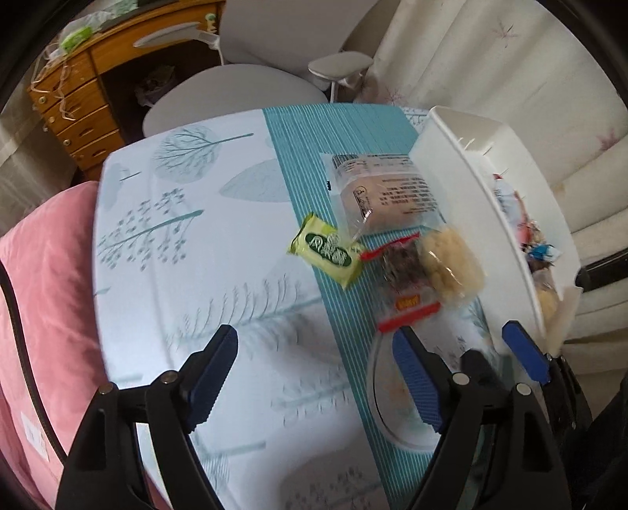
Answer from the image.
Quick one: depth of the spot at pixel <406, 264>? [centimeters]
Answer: Relative to the camera, the spot at pixel <406, 264> sits at a depth of 21.8 centimeters.
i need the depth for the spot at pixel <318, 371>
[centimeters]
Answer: Along the camera's viewing axis, the spot at pixel <318, 371> is 19.5 centimeters out.
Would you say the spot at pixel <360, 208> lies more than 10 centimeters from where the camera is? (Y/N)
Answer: Y
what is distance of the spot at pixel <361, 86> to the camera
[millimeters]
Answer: The z-distance from the camera to the spot at pixel <361, 86> is 520 millimeters.
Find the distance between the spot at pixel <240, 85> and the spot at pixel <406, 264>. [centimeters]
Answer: The vector from the spot at pixel <240, 85> to the spot at pixel <406, 264> has a length of 68.1 centimeters.
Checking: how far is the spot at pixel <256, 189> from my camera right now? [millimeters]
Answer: The camera sees the spot at pixel <256, 189> at a depth of 236 millimeters.
